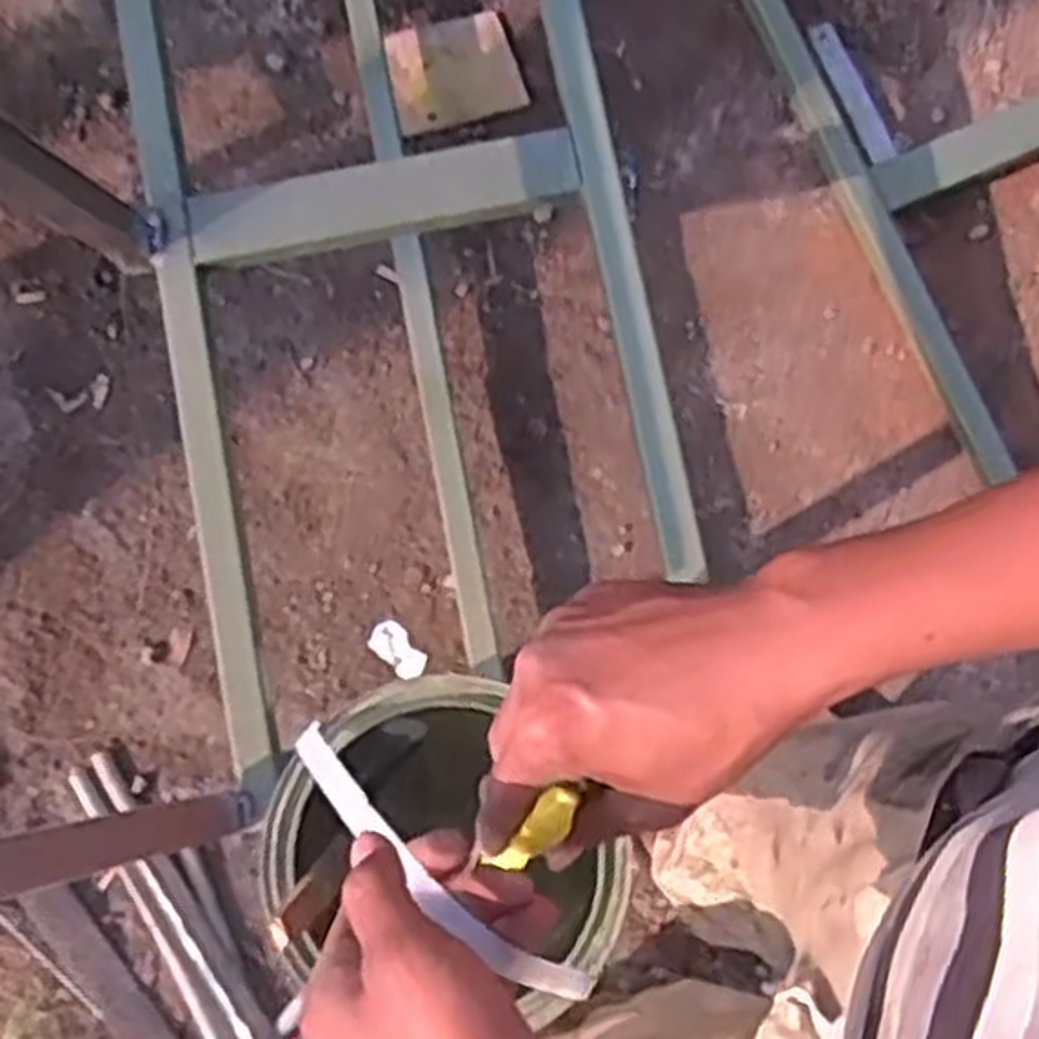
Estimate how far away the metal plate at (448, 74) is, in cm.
142.4
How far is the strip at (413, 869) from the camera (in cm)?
47.3
